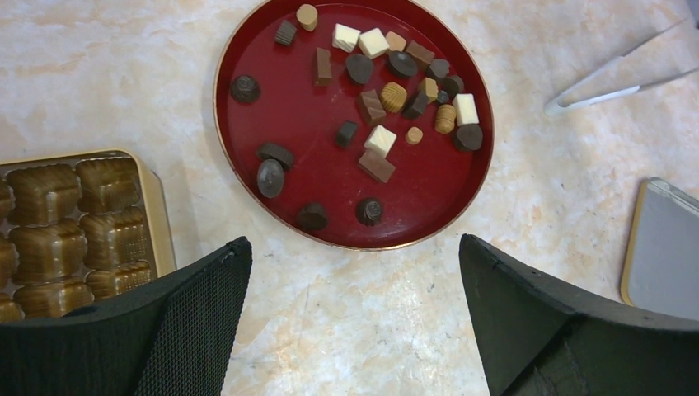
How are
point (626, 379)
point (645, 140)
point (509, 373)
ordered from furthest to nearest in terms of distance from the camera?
point (645, 140)
point (509, 373)
point (626, 379)

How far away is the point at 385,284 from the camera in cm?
36.4

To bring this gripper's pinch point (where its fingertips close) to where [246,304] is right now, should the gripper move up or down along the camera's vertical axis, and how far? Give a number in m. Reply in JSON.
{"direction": "down", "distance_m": 0.079}

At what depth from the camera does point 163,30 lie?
1.190ft

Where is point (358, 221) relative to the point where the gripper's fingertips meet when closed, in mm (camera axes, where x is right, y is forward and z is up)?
(4, 218, -5)

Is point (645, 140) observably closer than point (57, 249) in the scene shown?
No

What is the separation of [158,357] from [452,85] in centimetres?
40.5

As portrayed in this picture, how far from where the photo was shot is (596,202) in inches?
17.88

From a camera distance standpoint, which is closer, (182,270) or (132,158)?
(182,270)

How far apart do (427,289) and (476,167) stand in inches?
5.79

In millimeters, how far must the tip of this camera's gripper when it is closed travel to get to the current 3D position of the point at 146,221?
202

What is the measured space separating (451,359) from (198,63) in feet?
1.314

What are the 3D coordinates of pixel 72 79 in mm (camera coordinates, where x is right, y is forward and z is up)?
(-266, 331, 111)

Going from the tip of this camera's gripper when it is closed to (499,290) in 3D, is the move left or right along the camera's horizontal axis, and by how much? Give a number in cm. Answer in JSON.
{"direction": "right", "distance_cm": 4.4}

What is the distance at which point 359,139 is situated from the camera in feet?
1.271

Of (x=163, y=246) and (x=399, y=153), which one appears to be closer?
(x=163, y=246)

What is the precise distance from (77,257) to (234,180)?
140mm

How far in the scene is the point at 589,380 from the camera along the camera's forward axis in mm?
67

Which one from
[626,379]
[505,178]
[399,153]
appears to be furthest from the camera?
[505,178]

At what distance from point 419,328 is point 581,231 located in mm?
247

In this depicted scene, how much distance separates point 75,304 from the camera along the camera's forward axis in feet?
0.905

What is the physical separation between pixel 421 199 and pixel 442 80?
0.143 metres

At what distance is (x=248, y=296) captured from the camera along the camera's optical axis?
0.330 metres

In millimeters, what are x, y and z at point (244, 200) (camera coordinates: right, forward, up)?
(-108, 347, -3)

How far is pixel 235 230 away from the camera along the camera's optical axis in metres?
0.339

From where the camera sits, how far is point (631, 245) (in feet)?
1.467

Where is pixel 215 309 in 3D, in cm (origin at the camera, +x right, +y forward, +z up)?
(-4.3, 11.0, -3.4)
